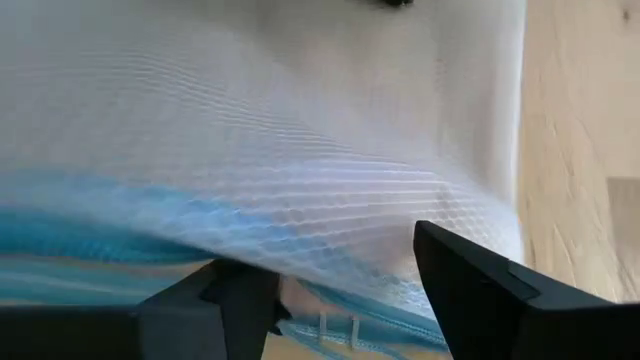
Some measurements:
The depth of the point at <472, 303> is 73 millimetres.
The point at <329, 303> lies at roughly 131 millimetres from the camera.
From the viewpoint of this photo, the point at <604, 233> is 153 millimetres away.
Of the pair the point at <286, 309> and the point at <535, 144>, the one farther out is the point at <535, 144>.
